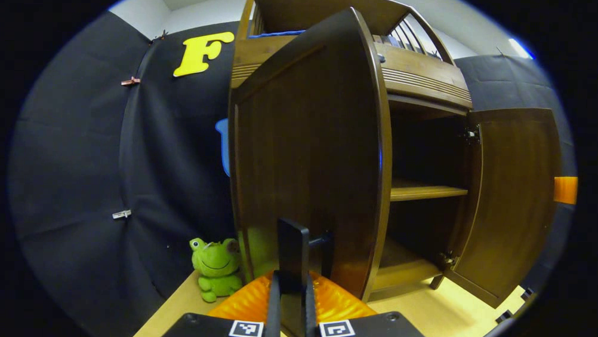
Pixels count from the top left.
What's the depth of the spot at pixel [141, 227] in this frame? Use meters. 0.660m
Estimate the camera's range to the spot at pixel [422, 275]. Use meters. 0.391m
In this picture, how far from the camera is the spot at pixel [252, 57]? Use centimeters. 31.3cm
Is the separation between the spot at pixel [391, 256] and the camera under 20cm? no
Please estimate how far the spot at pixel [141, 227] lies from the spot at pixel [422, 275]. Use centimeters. 118.0cm
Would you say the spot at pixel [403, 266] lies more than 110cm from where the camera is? no
